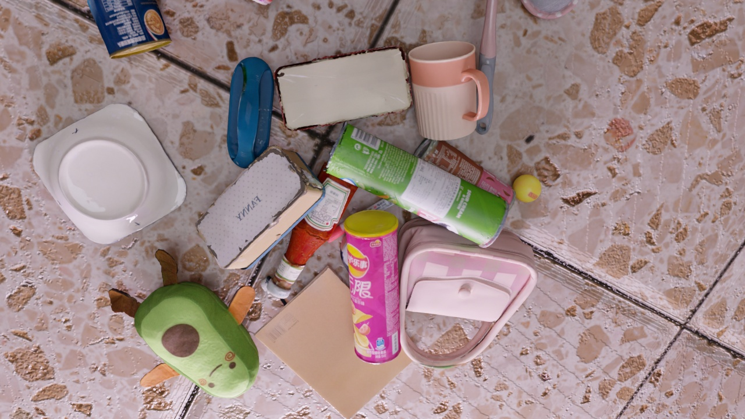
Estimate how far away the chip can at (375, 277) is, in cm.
73.7
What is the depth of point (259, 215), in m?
0.68
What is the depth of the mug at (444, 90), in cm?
67.6
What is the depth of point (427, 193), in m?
0.65
